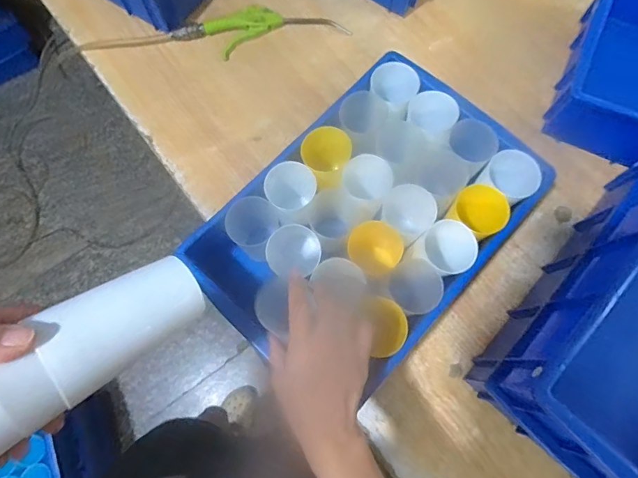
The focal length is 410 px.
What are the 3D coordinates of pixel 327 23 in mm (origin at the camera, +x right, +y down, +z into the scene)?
(14, -373, 707)

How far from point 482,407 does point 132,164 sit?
1.33 meters

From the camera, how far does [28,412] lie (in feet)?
0.74

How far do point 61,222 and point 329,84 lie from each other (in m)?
1.13

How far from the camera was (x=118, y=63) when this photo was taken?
66.7 centimetres

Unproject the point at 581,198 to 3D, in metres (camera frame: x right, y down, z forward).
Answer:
(0.390, -0.060, 0.626)

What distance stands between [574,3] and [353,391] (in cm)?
79.1

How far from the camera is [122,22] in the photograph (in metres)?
0.70

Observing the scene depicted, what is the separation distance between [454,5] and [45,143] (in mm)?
1404

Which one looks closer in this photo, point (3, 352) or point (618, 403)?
point (3, 352)

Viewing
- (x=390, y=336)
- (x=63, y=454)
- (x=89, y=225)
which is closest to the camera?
(x=390, y=336)

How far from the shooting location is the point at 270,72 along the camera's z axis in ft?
2.22

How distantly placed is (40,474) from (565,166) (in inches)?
47.36

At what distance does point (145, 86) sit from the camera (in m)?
0.65

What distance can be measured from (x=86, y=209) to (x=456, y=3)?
1264 millimetres

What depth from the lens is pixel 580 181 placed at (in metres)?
0.63

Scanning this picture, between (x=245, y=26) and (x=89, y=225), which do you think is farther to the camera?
(x=89, y=225)

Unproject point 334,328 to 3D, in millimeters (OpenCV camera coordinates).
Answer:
(14, 82, 379)

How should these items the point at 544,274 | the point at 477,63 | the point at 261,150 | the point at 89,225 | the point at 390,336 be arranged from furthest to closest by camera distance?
the point at 89,225 → the point at 477,63 → the point at 261,150 → the point at 544,274 → the point at 390,336

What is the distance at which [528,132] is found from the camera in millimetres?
653

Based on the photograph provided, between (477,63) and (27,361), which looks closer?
(27,361)

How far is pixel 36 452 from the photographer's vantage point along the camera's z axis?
896mm

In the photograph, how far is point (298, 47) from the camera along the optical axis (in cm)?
69.0
